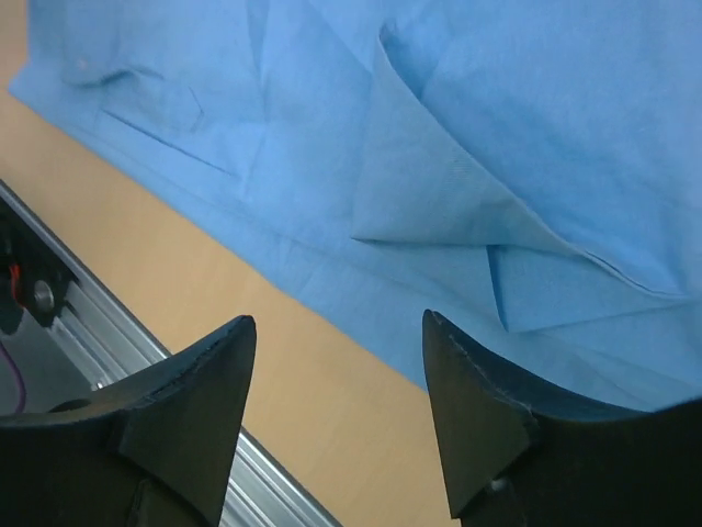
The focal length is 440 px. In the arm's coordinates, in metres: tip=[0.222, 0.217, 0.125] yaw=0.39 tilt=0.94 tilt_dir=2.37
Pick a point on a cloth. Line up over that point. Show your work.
Cloth: pixel (484, 164)
Going straight down, the gripper lands at: (425, 295)
Offset right in the image ≈ 0.032 m
Offset up in the image ≈ 0.062 m
Image right, in the arm's axes = (cos(yaw), sin(yaw)) = (cos(0.39), sin(0.39)) = (0.925, 0.380)
Image up, in the arm's axes = (-sin(yaw), cos(yaw)) = (-0.380, 0.925)
Move = offset right × image right + offset up × image up = 0.032 × (0.925, 0.380) + 0.062 × (-0.380, 0.925) = (0.006, 0.070) m
Target = tip + move = (0.222, 0.217) + (0.006, 0.070) = (0.228, 0.287) m
Length of the move = √(0.006² + 0.070²) = 0.070 m
Lined up to begin with (within 0.02 m)? 0.070 ≥ 0.02, so no
